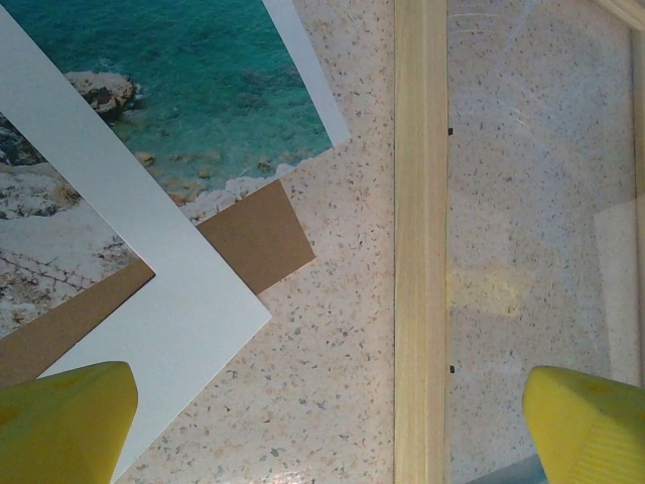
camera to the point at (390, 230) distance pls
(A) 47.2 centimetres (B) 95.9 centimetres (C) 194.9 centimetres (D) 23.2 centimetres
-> (D) 23.2 centimetres
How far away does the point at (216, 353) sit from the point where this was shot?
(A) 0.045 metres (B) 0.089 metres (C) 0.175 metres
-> (C) 0.175 metres
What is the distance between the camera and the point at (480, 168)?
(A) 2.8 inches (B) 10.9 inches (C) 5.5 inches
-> (B) 10.9 inches
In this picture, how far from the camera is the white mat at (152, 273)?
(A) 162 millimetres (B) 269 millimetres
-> (A) 162 millimetres
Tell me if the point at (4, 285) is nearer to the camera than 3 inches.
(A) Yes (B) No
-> (B) No
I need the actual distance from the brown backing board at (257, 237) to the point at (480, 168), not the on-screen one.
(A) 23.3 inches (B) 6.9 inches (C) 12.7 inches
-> (B) 6.9 inches
